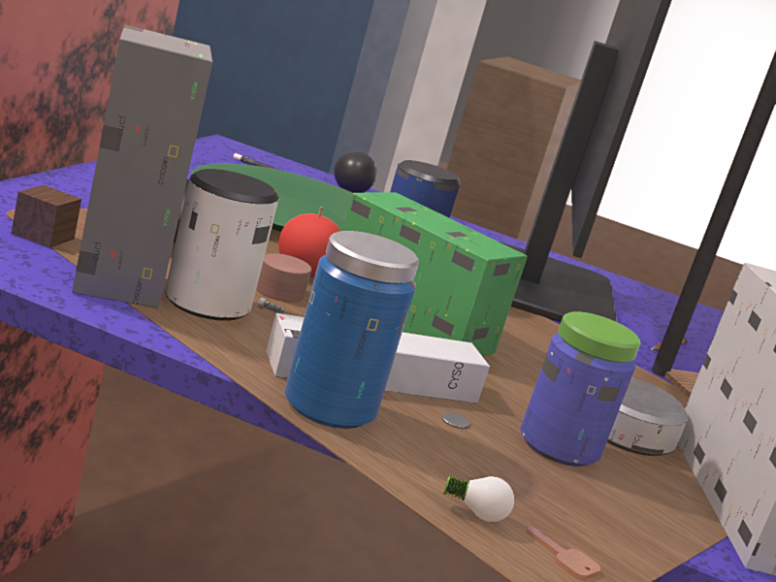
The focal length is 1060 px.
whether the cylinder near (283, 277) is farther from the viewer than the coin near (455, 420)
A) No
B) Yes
B

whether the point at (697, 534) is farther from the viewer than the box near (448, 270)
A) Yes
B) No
B

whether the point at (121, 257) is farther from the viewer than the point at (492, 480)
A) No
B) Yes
B

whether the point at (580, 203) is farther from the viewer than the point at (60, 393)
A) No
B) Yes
A

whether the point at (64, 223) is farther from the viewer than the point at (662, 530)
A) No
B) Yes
B

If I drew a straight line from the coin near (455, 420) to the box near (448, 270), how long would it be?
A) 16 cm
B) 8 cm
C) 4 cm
A

